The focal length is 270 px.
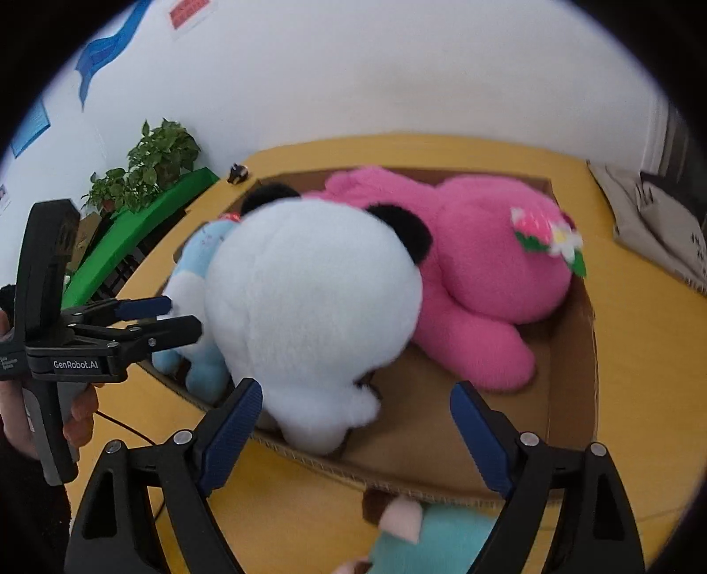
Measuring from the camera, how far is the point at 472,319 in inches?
8.75

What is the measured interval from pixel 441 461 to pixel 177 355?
0.270m

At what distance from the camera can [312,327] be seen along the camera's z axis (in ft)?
0.498

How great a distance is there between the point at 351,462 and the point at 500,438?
173 mm

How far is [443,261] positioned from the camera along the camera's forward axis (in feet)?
0.749

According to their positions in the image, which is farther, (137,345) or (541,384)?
(541,384)

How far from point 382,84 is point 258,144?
1.743 ft

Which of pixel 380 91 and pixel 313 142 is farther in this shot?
pixel 313 142

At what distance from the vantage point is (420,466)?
0.193 meters

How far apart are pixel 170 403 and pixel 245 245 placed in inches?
10.57

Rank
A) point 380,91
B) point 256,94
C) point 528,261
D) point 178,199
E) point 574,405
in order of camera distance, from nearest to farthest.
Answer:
point 574,405 → point 528,261 → point 380,91 → point 256,94 → point 178,199

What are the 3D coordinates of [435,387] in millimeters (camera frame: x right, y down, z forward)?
(74, 73, 232)

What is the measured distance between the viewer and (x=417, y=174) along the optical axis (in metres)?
0.335

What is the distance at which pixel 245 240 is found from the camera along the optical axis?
16.4cm

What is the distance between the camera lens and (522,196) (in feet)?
0.604

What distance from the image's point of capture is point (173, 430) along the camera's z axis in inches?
10.22

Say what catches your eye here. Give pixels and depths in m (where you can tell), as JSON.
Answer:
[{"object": "grey bag", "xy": [654, 221]}, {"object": "pink plush", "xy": [477, 274], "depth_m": 0.207}, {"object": "yellow table", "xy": [641, 353]}, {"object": "panda", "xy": [309, 318], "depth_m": 0.151}, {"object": "potted plant", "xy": [150, 164], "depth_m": 0.794}, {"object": "teal plush", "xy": [424, 539]}]

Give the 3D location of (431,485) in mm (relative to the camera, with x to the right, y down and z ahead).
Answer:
(62, 143, 179)
